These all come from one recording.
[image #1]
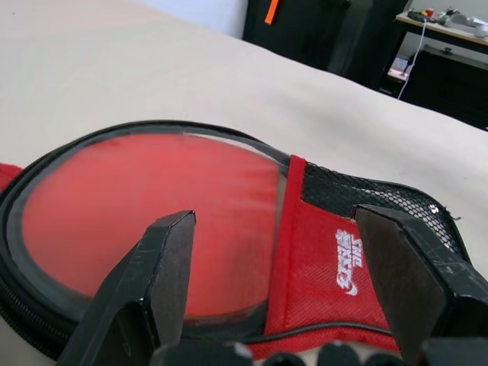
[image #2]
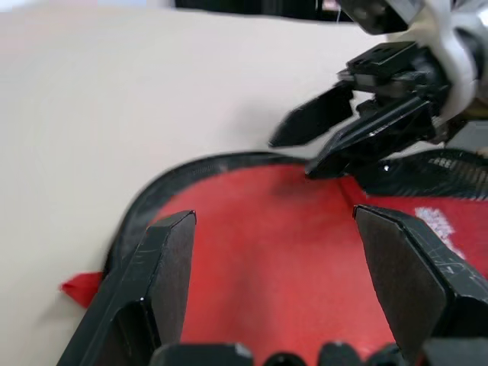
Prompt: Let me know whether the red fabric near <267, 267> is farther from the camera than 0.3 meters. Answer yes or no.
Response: no

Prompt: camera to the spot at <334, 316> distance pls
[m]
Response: 0.139

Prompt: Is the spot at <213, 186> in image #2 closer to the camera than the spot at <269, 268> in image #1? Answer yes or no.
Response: no

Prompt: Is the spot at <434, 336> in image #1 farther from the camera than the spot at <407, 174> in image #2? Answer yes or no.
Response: no

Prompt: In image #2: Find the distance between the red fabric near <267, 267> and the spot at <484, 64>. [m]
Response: 0.168

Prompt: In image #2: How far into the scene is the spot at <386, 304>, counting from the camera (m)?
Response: 0.082

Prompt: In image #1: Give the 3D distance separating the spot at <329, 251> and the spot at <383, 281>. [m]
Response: 0.066

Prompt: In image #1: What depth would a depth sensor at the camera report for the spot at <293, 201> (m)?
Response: 0.178

